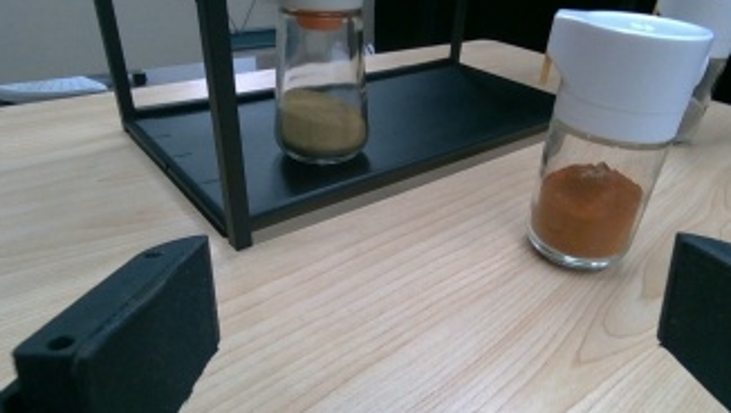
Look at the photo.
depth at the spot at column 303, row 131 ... 0.35 meters
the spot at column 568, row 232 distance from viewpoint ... 0.27 meters
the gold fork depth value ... no gold fork visible
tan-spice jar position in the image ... column 321, row 61
